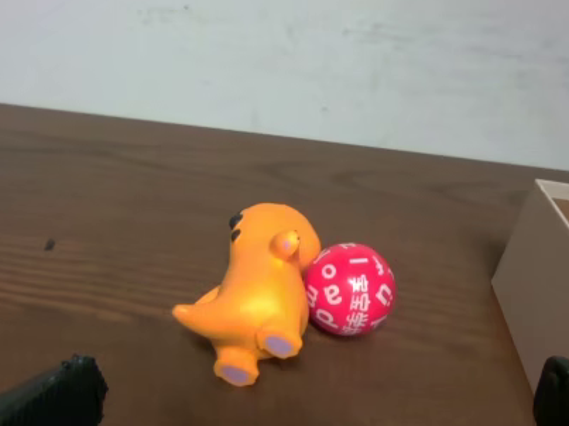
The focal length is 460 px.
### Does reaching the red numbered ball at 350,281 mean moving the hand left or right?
right

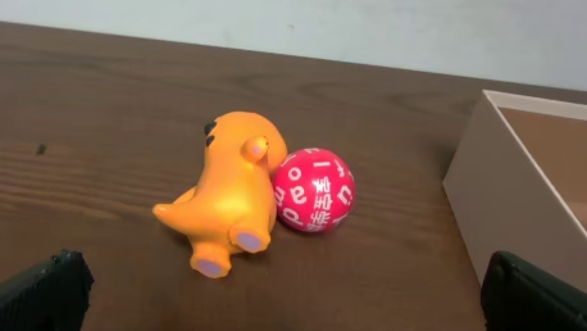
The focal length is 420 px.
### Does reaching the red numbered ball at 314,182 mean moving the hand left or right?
right

